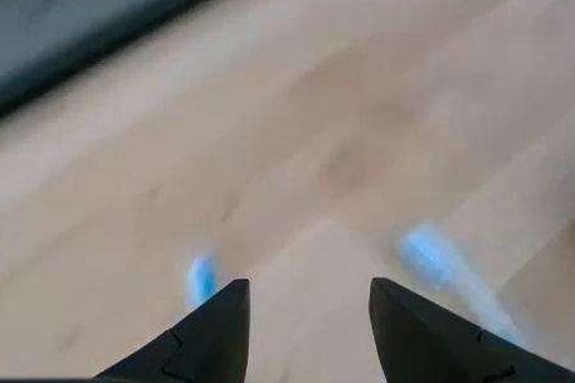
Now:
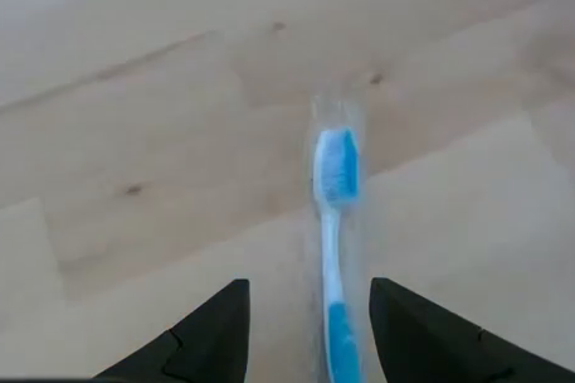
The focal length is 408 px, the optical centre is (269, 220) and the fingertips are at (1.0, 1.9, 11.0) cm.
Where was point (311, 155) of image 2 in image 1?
[186, 282]
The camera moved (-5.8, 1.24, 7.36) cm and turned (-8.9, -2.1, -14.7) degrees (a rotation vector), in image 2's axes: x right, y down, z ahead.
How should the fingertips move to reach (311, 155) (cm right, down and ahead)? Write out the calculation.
In image 1: (186, 282)
Lens distortion: small
Corrected for the turn = (186, 282) rotated by (8.9, 2.1, 14.7) degrees = (197, 198)
Disparity in x = 197 - 311 = -114 px
Pixels from centre = 197 - 269 = -72 px
Depth = (focal length * move right - pixels from centre * move ahead) / disparity = (408 * (-5.8) - (-72) * 7.36) / (-114) = (-2366.4 - (-529.92)) / (-114) = -1836.48 / (-114) = 16.1 cm
Right of the camera = (x - centre x) * depth / focal length = (311 - 269) * 16.1 / 408 = 1.7 cm
Down from the camera = (y - centre y) * depth / focal length = (155 - 220) * 16.1 / 408 = -2.6 cm
Offset = (right, down, depth) - fingertips = (1.7, -2.6, 16.1) - (1.0, 1.9, 11.0) = (0.7, -4.5, 5.1) cm
Would closing now pinch that exact spot? no
